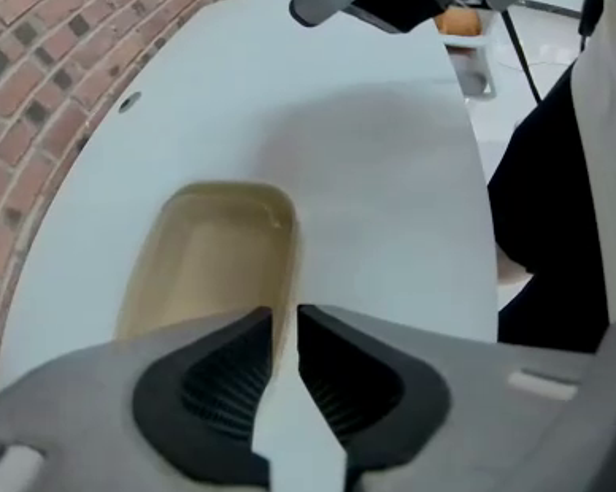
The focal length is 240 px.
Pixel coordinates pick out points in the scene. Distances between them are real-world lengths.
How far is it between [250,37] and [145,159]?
11.52 inches

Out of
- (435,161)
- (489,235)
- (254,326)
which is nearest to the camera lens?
(254,326)

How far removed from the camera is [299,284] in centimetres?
17.8

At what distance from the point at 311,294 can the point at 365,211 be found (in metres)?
0.07

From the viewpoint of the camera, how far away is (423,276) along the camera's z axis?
0.16 m

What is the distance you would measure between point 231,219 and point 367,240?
4.31 inches

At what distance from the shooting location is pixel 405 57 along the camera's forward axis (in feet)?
0.76

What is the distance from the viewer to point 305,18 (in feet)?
0.34

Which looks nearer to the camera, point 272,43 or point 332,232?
point 332,232

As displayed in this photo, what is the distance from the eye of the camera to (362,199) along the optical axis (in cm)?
18.9

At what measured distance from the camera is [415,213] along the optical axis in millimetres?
178

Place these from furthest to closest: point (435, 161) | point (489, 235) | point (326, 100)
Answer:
point (326, 100) → point (435, 161) → point (489, 235)

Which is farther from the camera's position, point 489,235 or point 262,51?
point 262,51

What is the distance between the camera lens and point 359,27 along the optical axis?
26.9cm

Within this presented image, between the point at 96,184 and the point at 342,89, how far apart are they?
371 millimetres

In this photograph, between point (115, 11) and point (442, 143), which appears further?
point (115, 11)

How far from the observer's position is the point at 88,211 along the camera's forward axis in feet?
0.84

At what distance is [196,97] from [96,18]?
0.37 meters

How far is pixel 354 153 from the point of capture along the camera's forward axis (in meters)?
0.20

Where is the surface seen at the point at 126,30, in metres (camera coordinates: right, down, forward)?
(-0.419, -0.475, 0.316)

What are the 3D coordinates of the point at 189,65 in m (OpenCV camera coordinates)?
(-0.217, -0.324, 0.326)

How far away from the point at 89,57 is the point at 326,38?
48.1 cm

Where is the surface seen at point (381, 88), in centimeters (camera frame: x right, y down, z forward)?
(8.5, -16.9, 22.2)
